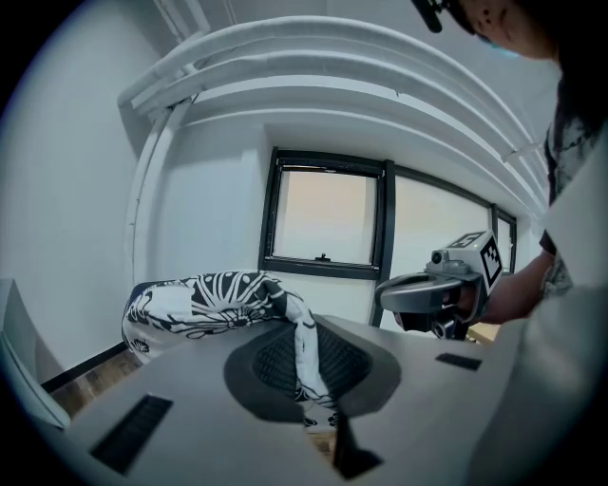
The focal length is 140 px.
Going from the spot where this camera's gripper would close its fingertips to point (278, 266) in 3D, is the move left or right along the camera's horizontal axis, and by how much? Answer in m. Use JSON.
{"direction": "left", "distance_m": 0.218}

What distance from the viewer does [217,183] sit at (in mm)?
841

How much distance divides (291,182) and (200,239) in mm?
854

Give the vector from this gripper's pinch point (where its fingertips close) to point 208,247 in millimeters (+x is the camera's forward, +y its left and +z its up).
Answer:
(728, 641, 30)

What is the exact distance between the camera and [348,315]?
3.810 feet

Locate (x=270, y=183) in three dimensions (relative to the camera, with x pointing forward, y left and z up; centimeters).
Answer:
(110.3, 28.4, 49.3)

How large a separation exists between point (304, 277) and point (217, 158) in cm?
114.2

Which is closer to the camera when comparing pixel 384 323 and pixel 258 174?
pixel 258 174

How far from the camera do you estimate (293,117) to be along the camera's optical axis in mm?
815

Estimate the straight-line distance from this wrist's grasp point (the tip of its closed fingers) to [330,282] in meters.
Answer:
1.103

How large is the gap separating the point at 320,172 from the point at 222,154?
0.785 metres

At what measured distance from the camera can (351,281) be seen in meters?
1.156

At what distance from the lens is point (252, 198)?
2.857 feet

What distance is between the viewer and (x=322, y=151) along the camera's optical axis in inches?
44.58

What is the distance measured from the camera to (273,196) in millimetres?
1129

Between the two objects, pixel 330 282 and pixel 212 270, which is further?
pixel 330 282

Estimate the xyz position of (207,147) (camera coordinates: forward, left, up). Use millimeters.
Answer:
(854, 748, 741)

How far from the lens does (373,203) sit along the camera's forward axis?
3.909 ft

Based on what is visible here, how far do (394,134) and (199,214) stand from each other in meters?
1.493

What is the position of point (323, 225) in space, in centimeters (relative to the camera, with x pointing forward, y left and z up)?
(120.4, -15.6, 15.6)

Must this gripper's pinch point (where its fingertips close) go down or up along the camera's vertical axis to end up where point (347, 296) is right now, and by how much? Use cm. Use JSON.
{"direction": "down", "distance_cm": 40.0}

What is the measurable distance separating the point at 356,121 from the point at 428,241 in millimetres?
1233

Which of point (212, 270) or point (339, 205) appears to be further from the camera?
point (339, 205)

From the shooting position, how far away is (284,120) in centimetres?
81.8

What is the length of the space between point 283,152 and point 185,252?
1.131 m
